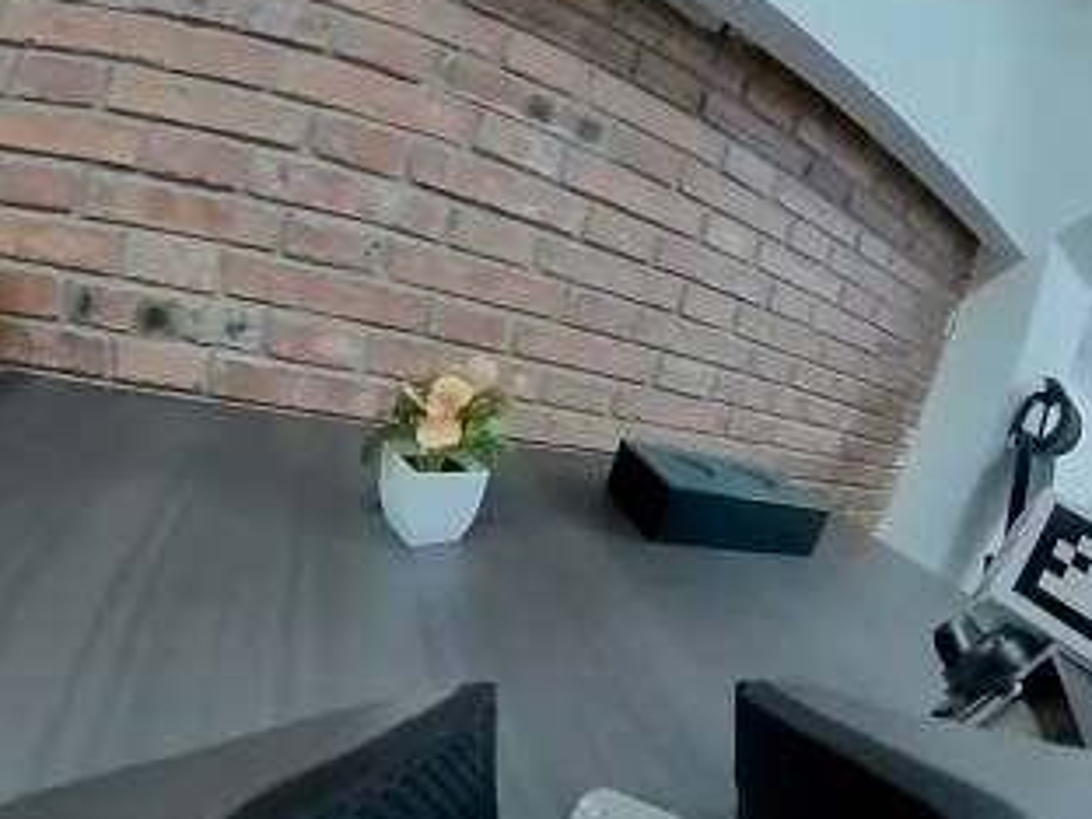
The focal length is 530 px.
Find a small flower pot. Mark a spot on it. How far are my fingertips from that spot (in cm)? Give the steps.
Where the fingertips would meet: at (657, 684), depth ≈ 11.0 cm
Small flower pot: at (428, 505), depth ≈ 39.4 cm
Forward = object depth - fingertip depth = 39.4 - 11.0 = 28.4 cm
Right of the fingertips ≈ -15.7 cm
Down from the fingertips ≈ -0.4 cm
Total distance = √(forward² + right² + down²) = √(28.4² + (-15.7)² + (-0.4)²) = 32.5 cm
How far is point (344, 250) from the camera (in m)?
0.56
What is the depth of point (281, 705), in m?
0.22
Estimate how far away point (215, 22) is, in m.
0.39
